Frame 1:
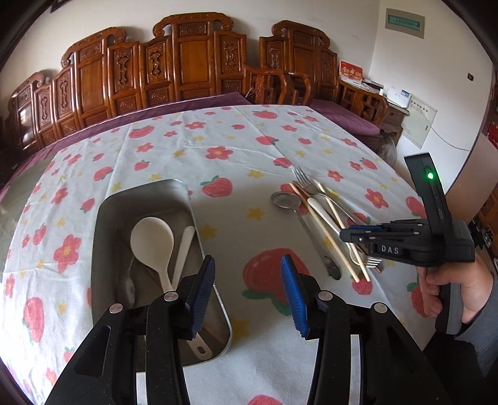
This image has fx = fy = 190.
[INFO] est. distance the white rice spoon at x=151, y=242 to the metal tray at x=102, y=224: 7.2 cm
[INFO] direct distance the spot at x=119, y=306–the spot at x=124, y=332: 1.5 cm
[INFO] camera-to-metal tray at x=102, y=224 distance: 18.7 cm
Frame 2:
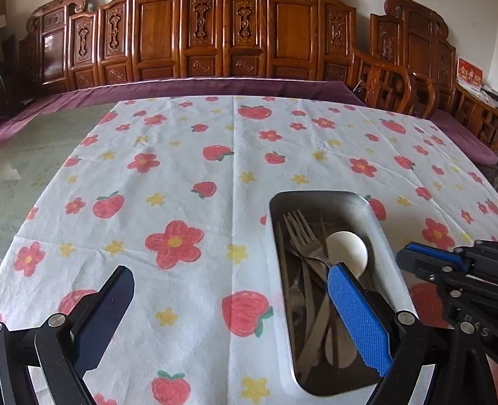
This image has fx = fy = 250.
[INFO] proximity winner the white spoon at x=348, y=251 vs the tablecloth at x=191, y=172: the white spoon
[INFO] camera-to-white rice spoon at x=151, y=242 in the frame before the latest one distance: 20.2 cm
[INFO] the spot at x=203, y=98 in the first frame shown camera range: 101.1 cm
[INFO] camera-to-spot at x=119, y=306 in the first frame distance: 6.4 cm
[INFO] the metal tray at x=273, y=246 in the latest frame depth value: 22.5 cm
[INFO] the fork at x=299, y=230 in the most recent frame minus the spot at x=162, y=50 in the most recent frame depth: -79.7 cm
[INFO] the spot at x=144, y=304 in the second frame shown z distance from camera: 22.4 cm
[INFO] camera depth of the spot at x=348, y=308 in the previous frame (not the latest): 7.0 cm
